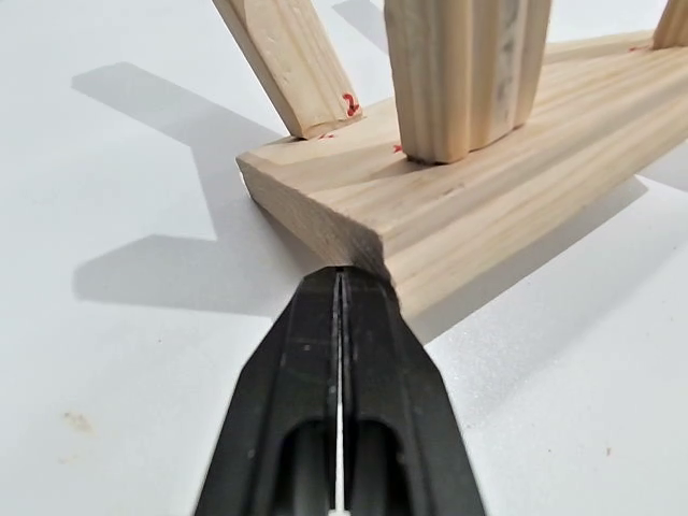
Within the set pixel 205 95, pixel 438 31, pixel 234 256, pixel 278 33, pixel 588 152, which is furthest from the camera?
pixel 205 95

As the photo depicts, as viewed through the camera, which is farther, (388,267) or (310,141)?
(310,141)

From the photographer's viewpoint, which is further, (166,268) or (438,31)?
(166,268)

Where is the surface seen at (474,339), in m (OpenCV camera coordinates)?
(0.062, 0.034, 0.152)

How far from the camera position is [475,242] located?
0.088 metres

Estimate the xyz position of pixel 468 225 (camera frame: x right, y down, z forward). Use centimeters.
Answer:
(3.3, -1.1, 8.4)

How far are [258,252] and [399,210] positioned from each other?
0.355 feet

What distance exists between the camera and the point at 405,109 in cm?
9.2

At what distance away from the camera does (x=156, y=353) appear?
0.141 meters

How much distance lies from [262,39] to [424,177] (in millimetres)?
99

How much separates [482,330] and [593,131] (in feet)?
0.303

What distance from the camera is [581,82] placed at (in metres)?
0.125

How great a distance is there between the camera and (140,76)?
234mm

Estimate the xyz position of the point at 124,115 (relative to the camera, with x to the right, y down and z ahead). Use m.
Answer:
(-0.142, -0.098, 0.213)

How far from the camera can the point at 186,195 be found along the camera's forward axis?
18.5 centimetres

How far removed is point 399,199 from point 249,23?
0.107 m

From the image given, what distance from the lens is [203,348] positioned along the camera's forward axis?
0.143 m

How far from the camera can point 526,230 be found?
0.313 ft

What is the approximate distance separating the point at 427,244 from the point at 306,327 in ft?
0.120

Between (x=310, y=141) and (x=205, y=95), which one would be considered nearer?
(x=310, y=141)

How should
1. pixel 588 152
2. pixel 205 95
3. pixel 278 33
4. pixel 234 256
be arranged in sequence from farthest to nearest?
pixel 205 95 > pixel 234 256 > pixel 278 33 > pixel 588 152

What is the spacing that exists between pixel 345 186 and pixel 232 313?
8.9 centimetres

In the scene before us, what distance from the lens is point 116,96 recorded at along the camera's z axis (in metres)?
0.222
